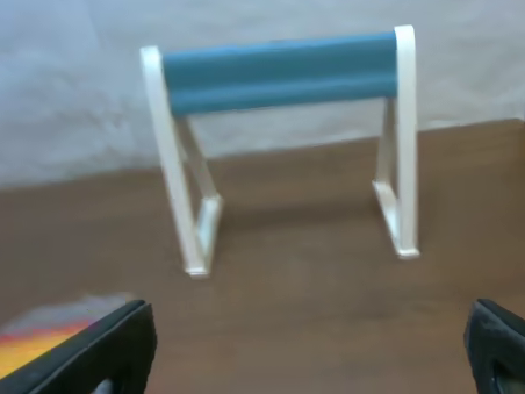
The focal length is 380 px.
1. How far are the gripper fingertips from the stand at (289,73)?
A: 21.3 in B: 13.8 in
B
